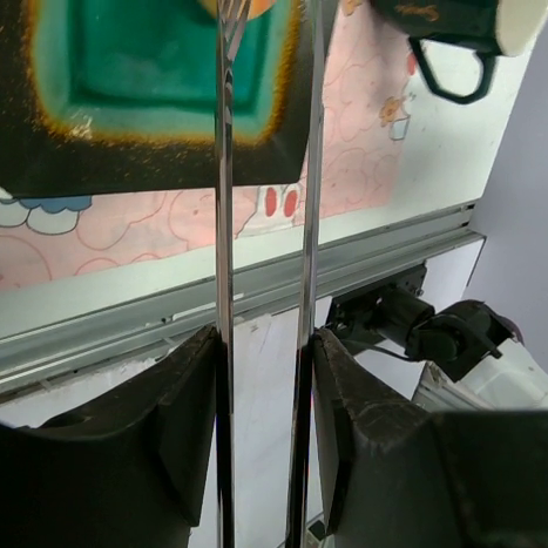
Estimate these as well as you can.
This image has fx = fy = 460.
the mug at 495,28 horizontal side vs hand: Right
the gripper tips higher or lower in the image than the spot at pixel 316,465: Higher
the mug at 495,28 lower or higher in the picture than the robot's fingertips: Higher
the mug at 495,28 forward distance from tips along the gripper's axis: 22.4 centimetres
